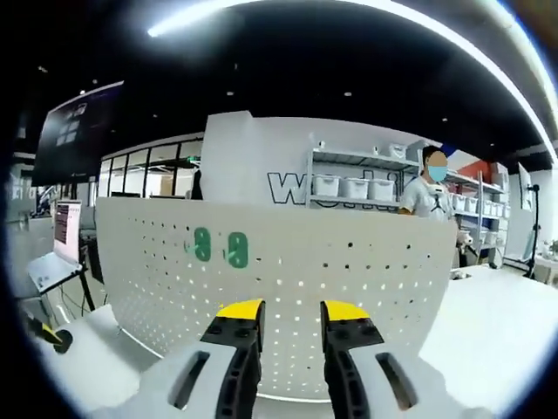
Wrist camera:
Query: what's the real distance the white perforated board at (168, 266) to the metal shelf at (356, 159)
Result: About 238.3 centimeters.
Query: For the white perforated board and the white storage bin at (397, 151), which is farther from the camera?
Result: The white storage bin.
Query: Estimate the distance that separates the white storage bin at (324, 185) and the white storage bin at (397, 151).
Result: About 119.7 centimeters.
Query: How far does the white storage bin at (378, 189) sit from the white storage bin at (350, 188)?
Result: About 38.6 centimeters.
